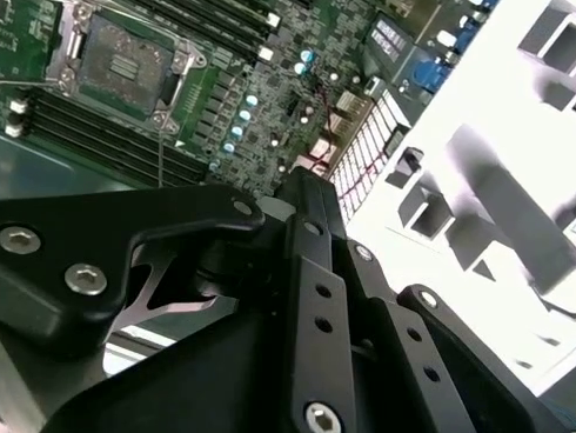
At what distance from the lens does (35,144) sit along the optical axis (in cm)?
35.8

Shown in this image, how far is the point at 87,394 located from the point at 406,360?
5.5 cm

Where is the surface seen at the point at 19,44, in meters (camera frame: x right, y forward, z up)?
(-0.191, 0.323, 0.122)

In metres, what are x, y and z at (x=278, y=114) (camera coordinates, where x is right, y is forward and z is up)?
(-0.008, 0.349, 0.076)

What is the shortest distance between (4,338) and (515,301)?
19.00 inches

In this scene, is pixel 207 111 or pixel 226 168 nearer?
pixel 207 111

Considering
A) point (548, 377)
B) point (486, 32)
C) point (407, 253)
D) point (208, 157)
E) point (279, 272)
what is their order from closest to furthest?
point (279, 272)
point (486, 32)
point (208, 157)
point (407, 253)
point (548, 377)

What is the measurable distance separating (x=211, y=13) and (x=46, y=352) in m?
0.287

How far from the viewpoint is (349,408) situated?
70mm

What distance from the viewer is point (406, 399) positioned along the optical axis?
3.18 inches

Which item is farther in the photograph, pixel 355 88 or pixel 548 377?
pixel 548 377

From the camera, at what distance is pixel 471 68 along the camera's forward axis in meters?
0.185

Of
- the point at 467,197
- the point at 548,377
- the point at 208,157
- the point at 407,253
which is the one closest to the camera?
the point at 208,157

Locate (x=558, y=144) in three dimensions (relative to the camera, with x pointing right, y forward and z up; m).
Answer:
(0.214, 0.374, 0.057)

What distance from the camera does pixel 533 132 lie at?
37.0cm

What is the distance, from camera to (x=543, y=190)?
395mm

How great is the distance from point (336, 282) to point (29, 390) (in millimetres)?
61

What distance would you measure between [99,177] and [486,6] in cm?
29.6

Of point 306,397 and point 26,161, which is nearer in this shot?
point 306,397

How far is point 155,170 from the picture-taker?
0.369 m

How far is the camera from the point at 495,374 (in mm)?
102

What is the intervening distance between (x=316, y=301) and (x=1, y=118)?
0.357 metres

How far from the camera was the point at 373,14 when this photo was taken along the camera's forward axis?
0.314m
